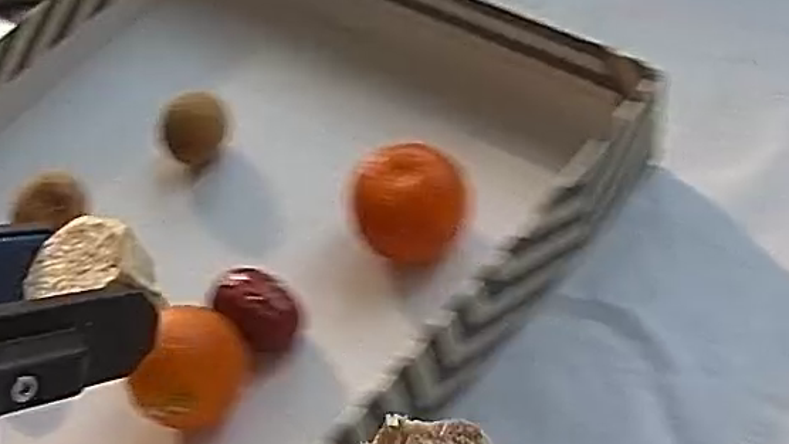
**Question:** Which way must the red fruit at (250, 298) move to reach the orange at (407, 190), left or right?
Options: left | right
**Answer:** right

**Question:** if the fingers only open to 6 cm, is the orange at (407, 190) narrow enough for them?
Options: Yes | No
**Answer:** Yes

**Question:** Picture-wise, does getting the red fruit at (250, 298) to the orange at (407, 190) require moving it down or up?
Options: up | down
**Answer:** up

